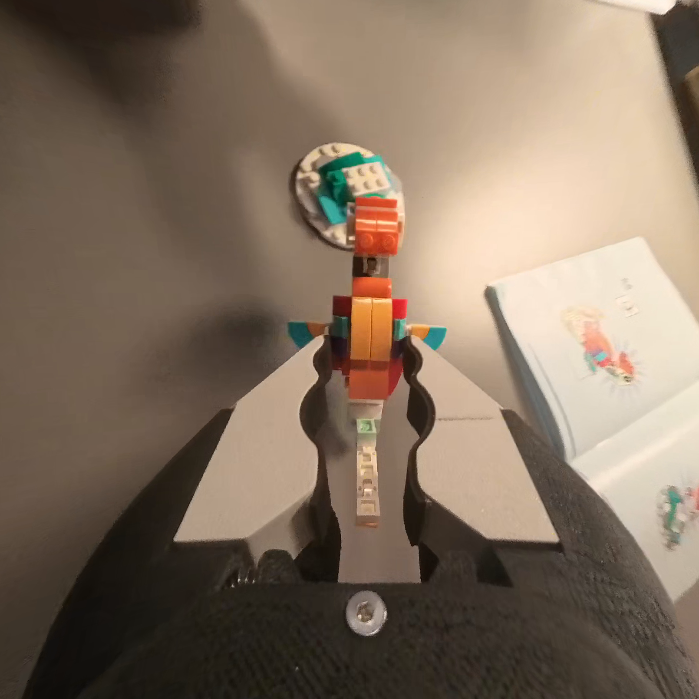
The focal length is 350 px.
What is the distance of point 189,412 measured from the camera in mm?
160

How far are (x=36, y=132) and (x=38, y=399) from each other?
4.69 inches

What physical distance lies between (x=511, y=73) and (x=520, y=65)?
1.5 centimetres

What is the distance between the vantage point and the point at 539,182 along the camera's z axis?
0.264m

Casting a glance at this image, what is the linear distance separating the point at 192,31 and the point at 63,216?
0.415ft

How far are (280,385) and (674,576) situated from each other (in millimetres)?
295

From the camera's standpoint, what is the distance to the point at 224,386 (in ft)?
0.547

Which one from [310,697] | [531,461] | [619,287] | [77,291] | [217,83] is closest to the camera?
[310,697]

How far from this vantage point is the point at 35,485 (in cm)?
13.8

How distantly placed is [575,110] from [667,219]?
0.127 meters

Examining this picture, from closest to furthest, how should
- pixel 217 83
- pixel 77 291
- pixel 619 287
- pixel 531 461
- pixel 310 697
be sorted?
pixel 310 697 → pixel 531 461 → pixel 77 291 → pixel 217 83 → pixel 619 287

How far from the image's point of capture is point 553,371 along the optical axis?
216 mm

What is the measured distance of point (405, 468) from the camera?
184mm

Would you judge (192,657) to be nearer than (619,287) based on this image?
Yes

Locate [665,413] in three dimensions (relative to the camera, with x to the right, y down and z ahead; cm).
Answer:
(23.0, 4.8, 23.8)

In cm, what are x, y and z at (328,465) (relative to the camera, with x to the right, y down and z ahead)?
(-1.0, 5.9, 17.1)

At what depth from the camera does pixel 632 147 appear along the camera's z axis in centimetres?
31.1

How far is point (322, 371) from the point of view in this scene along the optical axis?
120mm

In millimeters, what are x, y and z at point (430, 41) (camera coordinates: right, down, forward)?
(59, -216, 261)

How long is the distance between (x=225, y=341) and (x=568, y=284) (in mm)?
233

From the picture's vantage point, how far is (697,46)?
0.388 metres

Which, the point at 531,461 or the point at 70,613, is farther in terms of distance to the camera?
the point at 531,461

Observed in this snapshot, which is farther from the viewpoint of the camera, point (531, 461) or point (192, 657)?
point (531, 461)
